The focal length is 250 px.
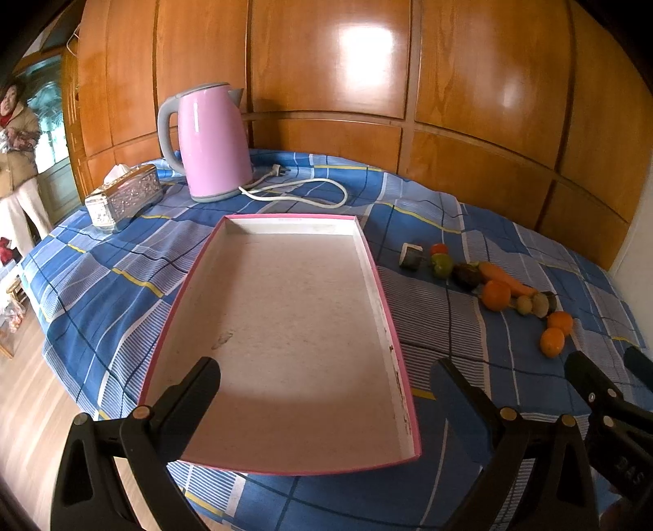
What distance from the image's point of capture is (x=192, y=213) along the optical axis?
1.349 feet

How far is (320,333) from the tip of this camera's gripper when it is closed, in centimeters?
8.9

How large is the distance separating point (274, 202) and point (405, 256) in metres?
0.254

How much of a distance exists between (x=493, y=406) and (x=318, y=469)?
12.1 centimetres

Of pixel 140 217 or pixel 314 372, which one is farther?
pixel 140 217

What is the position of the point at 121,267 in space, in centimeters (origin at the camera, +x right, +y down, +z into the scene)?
(-30.8, -2.6, 28.9)

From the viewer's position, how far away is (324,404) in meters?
0.169

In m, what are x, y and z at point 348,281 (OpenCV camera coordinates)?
(0.027, -0.004, 0.274)

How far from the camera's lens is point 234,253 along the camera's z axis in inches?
11.90

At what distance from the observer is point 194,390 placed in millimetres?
78

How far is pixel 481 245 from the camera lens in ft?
1.123

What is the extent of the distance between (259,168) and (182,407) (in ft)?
1.975

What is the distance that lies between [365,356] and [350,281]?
96mm

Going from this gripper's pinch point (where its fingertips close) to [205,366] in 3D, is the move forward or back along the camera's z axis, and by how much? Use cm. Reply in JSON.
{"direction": "back", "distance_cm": 4.1}

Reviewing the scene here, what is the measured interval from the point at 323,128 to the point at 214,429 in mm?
579

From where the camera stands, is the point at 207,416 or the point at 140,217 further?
the point at 140,217

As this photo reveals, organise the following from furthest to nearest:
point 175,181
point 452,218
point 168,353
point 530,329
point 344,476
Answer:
point 175,181 > point 452,218 > point 530,329 > point 168,353 > point 344,476

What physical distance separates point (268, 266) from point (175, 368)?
156mm

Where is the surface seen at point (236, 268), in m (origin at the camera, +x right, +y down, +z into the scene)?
(-0.102, -0.018, 0.280)

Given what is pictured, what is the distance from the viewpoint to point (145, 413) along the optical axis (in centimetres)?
5.9

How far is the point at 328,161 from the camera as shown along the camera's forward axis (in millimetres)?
523

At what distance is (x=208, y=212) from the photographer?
1.333ft

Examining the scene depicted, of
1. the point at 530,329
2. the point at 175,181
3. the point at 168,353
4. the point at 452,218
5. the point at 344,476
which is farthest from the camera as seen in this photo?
the point at 175,181

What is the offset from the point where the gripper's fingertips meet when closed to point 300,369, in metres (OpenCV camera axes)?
(-0.019, 0.033, 0.060)

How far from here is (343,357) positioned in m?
0.201

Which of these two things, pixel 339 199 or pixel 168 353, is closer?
pixel 168 353

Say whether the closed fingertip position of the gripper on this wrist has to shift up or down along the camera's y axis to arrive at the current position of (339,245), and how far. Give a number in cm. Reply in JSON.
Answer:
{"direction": "up", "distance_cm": 8.5}
